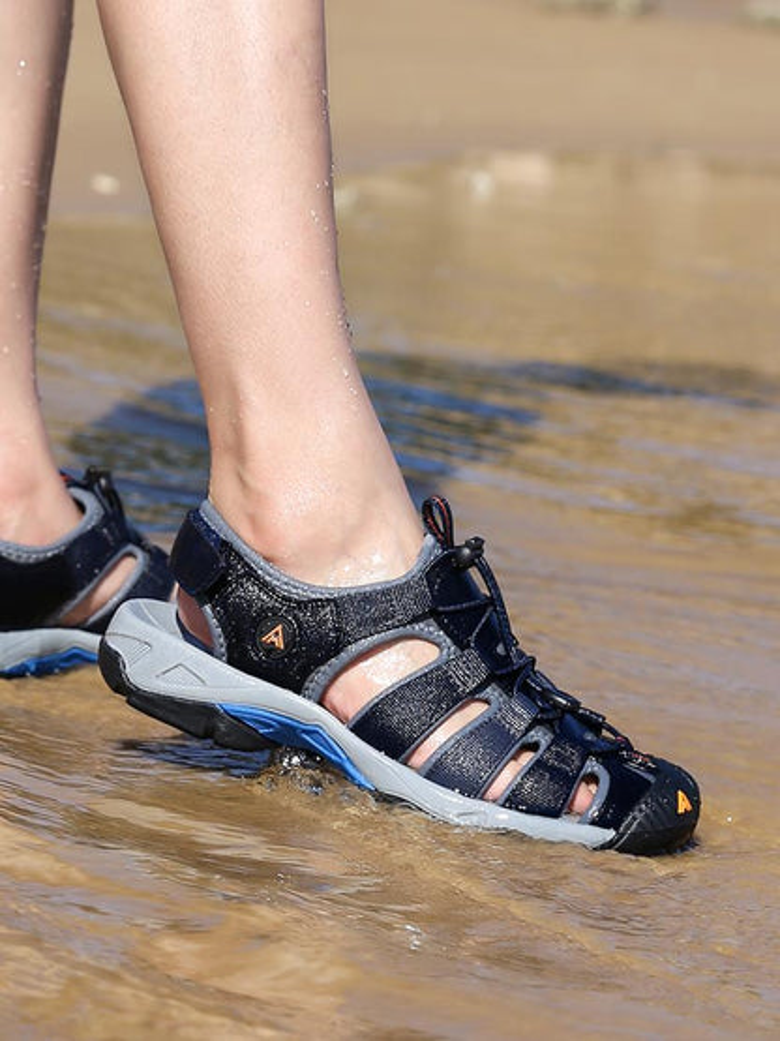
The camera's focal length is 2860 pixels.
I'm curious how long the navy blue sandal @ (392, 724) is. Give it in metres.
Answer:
0.3 m
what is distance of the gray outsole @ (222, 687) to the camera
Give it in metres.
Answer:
1.3 m
